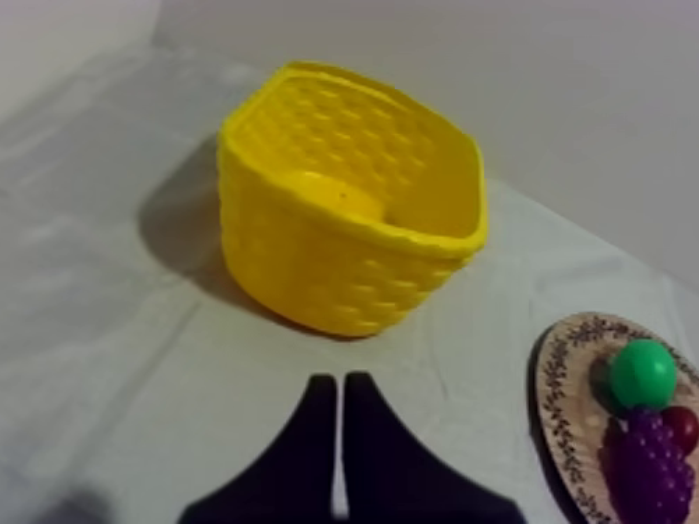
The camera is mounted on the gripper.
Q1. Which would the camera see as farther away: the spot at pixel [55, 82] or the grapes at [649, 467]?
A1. spot at pixel [55, 82]

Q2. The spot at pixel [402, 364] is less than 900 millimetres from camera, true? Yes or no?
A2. yes

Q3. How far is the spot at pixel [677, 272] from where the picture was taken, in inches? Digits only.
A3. 27.4

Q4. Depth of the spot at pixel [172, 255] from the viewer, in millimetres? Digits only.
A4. 405

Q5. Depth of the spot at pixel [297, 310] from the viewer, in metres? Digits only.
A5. 0.381

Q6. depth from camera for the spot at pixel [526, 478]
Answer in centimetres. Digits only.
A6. 34.1

